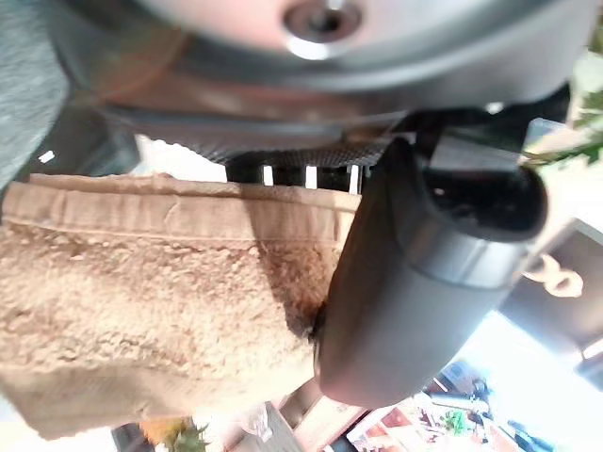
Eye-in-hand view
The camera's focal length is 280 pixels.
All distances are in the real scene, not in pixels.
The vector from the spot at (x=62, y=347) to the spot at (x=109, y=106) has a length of 0.09 metres.
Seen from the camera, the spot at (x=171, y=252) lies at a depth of 0.10 metres.
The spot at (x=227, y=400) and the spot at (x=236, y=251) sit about 0.06 metres from each other.
